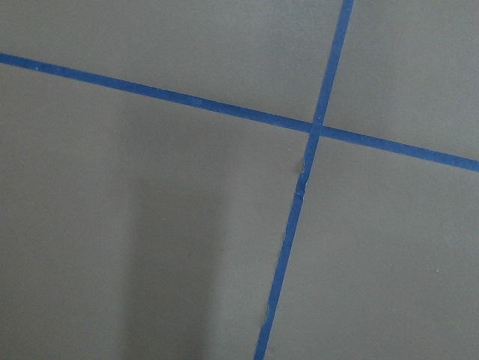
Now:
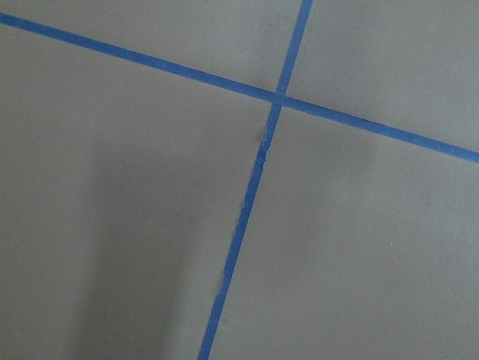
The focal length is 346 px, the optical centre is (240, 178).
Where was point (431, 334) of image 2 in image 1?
out of view
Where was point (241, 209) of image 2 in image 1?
[282, 241]
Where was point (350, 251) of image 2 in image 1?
[395, 279]
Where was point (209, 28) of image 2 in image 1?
[242, 62]
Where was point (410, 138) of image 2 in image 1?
[455, 161]
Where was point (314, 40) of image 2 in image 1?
[351, 66]
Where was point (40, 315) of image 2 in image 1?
[98, 346]
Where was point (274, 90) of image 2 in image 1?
[311, 120]
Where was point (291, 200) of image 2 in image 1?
[333, 230]
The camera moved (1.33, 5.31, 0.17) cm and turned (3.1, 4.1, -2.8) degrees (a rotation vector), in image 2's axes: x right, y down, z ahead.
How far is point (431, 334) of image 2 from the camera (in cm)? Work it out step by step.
In image 1: out of view, so can't triangulate
Depth by eye ≈ 35.1 cm
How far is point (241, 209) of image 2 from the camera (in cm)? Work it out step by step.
In image 1: (282, 241)
Lens distortion: small
Corrected for the turn = (282, 241) rotated by (-3.1, -4.1, 2.8) degrees = (254, 262)
Parallax in y = 262 - 209 = 53 px
Pixels from centre = 262 - 178 = 84 px
Depth = (focal length × move down - pixels from centre × move ahead) / parallax = (346 × 5.31 - 84 × 0.17) / 53 = (1837.26 - 14.28) / 53 = 1822.98 / 53 = 34.4 cm
